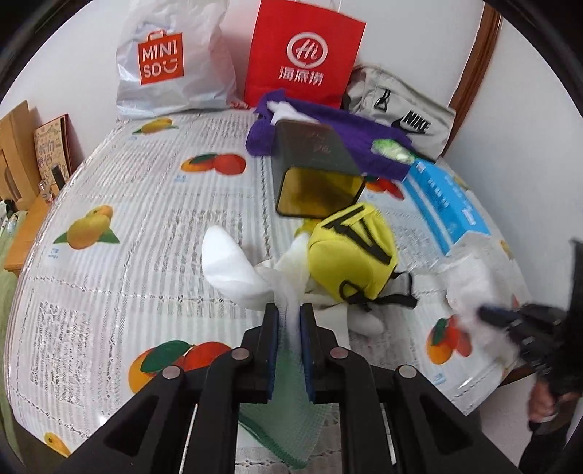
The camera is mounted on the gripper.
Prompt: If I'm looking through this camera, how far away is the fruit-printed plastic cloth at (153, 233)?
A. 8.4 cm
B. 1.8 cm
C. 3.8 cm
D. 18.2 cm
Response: D

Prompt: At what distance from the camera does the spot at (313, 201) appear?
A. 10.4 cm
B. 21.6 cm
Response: B

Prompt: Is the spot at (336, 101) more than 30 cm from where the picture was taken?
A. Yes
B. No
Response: A

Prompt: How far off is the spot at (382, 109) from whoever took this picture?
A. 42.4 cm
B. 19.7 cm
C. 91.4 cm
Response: A

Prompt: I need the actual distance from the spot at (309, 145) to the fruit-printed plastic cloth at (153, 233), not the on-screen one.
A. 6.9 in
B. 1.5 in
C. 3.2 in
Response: A

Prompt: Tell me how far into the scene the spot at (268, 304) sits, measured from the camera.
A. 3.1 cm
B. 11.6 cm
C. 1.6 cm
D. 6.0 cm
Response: B

